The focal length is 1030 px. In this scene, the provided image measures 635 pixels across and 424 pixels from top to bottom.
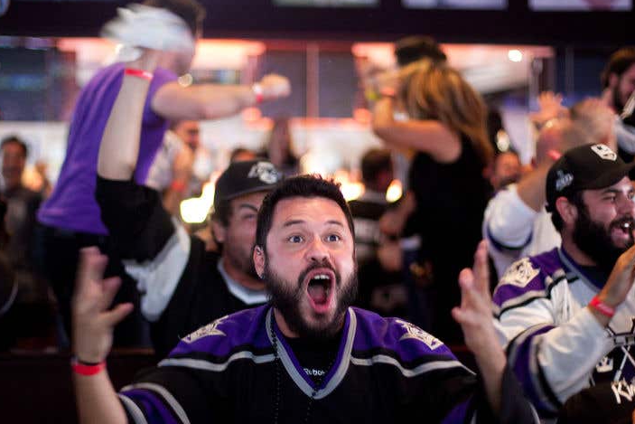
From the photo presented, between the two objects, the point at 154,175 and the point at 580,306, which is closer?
the point at 580,306

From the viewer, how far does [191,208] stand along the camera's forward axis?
21.6 feet

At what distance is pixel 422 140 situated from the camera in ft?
15.8

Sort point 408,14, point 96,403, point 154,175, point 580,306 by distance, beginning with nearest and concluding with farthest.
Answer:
point 96,403 < point 580,306 < point 154,175 < point 408,14

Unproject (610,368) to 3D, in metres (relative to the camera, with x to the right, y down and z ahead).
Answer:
(0.93, 0.50, 3.31)

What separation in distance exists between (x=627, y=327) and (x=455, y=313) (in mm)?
1396

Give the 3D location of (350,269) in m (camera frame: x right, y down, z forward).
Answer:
(0.08, 0.14, 2.51)

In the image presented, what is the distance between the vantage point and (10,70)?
8.58 meters

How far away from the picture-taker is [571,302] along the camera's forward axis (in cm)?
341

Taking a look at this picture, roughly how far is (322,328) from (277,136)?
500 centimetres

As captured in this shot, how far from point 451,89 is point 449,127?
182mm

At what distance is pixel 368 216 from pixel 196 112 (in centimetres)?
303

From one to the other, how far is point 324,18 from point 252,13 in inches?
23.7

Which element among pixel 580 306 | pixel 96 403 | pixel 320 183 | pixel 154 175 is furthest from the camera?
pixel 154 175

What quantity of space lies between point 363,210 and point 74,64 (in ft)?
11.0

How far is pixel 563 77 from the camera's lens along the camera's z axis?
29.0ft

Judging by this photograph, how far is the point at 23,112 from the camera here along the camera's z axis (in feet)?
28.6

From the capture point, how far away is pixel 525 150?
940cm

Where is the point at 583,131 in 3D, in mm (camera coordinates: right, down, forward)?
(1084, -326, 4249)

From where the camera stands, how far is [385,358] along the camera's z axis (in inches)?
97.7

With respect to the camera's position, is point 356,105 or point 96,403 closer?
point 96,403

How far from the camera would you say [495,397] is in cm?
213

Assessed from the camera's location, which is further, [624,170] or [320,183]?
[624,170]
